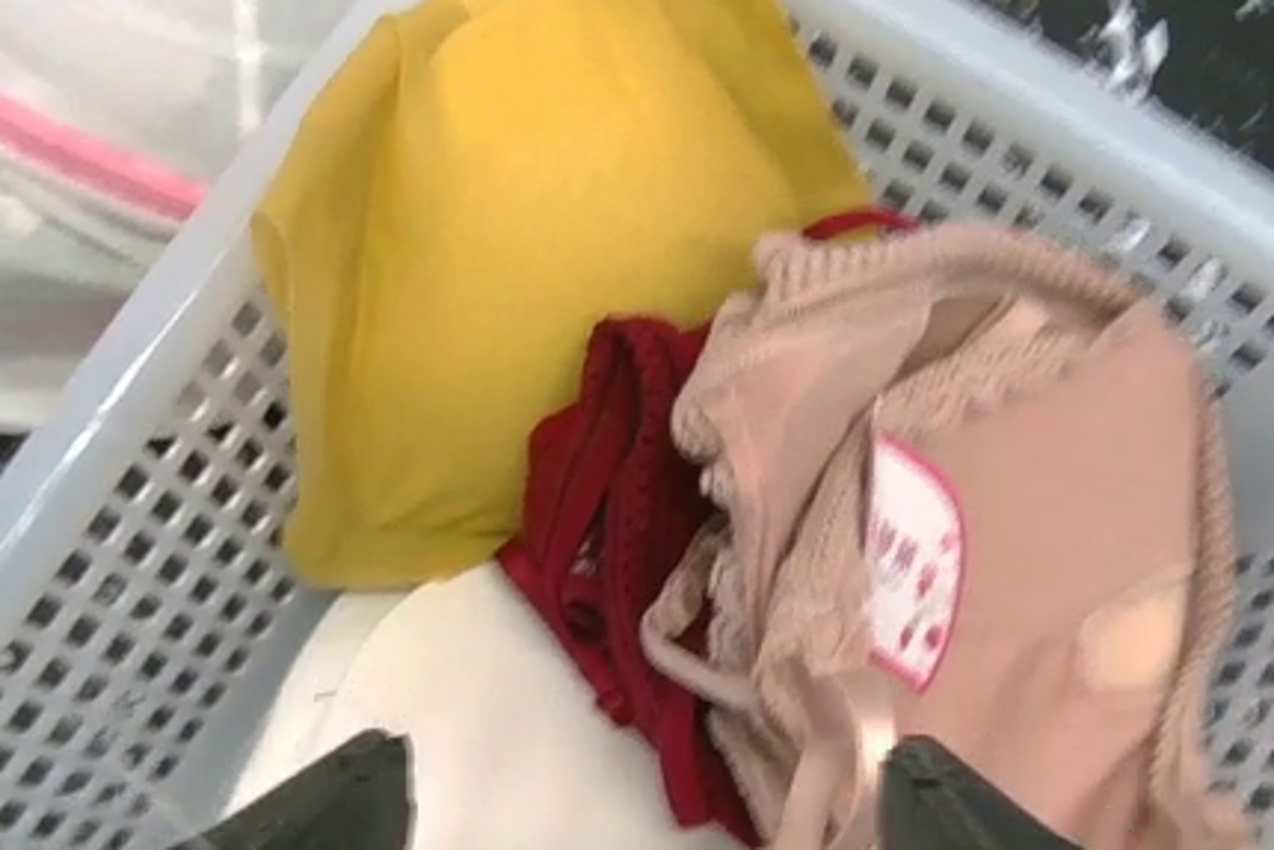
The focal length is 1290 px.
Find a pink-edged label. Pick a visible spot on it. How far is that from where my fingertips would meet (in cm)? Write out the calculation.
Where the fingertips would meet: at (636, 760), depth ~ 14.9 cm
Pink-edged label: at (916, 519), depth ~ 27.7 cm
Ahead = object depth - fingertip depth = 27.7 - 14.9 = 12.8 cm
Right of the fingertips ~ 5.4 cm
Down from the fingertips ~ -3.7 cm
Total distance = sqrt(ahead**2 + right**2 + down**2) = sqrt(12.8**2 + 5.4**2 + (-3.7)**2) = 14.4 cm
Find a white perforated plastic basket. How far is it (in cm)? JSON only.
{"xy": [69, 682], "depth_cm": 26.9}
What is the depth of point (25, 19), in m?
0.254
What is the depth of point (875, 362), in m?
0.257
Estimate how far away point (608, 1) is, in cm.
27.2
